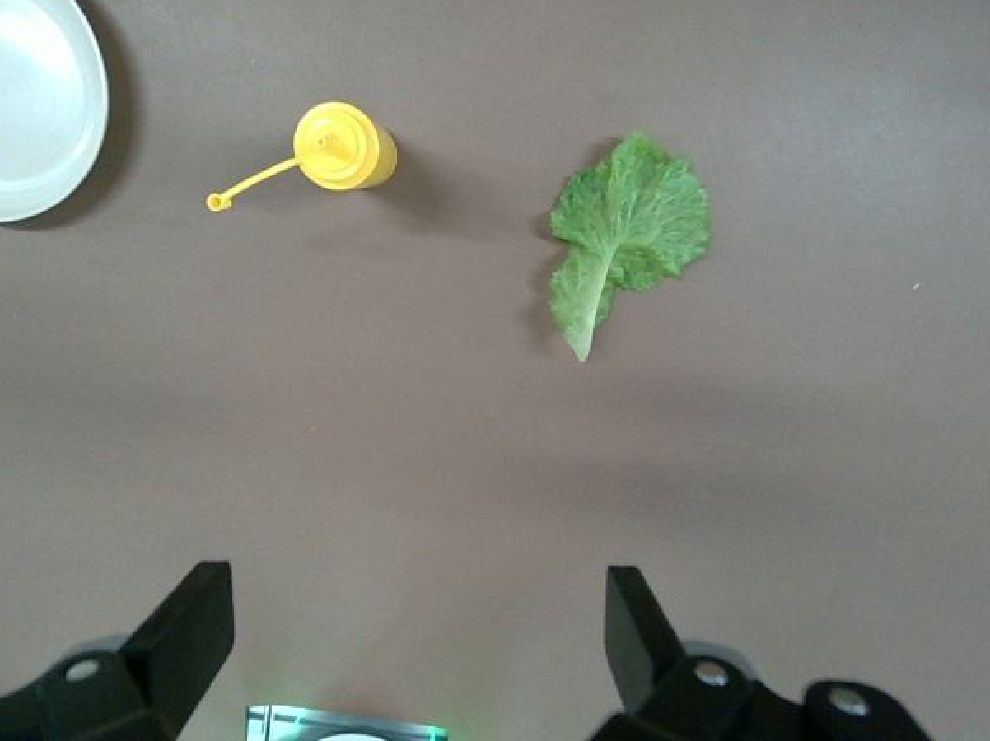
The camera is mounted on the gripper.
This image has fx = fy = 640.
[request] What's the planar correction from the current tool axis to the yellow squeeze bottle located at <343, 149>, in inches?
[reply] You'd move 2.2 in left and 5.8 in up.
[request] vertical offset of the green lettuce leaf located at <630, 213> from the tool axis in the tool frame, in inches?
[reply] It's 4.9 in up in the gripper's frame.
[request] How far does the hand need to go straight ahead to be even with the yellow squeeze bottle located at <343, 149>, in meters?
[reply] 0.201 m more.
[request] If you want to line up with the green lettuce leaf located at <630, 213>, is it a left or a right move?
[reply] The answer is right.
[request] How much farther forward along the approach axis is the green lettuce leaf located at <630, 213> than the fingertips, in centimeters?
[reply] Around 33.8 cm forward.
